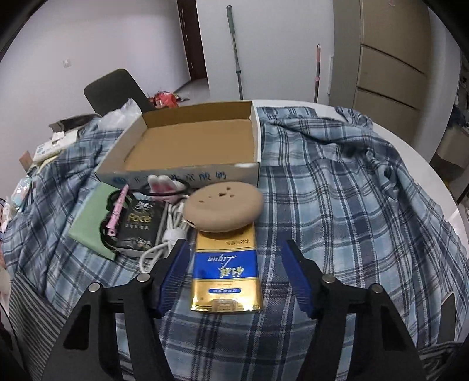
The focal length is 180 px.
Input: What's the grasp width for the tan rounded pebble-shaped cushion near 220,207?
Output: approx. 7.4 centimetres
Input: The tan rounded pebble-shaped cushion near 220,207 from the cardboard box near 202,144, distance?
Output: approx. 16.0 centimetres
